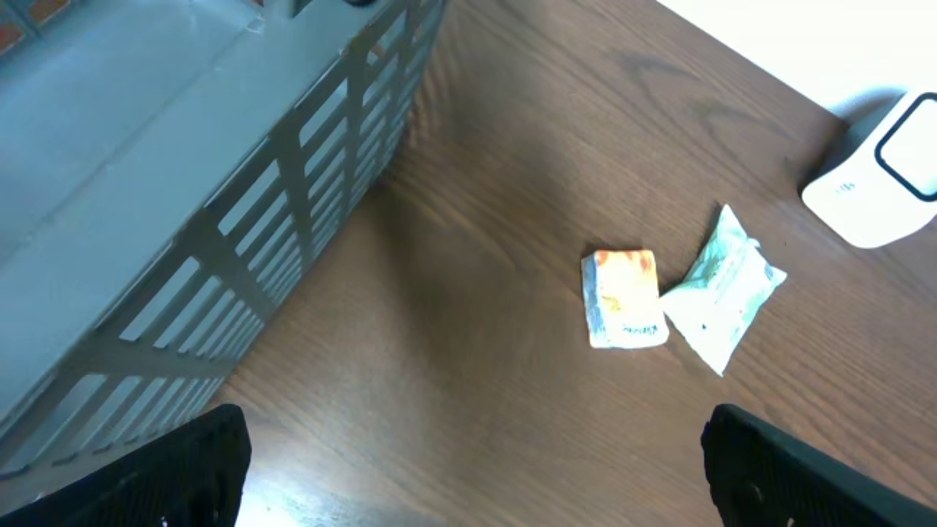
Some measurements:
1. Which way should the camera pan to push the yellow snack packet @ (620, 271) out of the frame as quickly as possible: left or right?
left
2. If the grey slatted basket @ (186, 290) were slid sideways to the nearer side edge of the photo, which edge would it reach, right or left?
left
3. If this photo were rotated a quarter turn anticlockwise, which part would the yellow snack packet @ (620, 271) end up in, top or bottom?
top
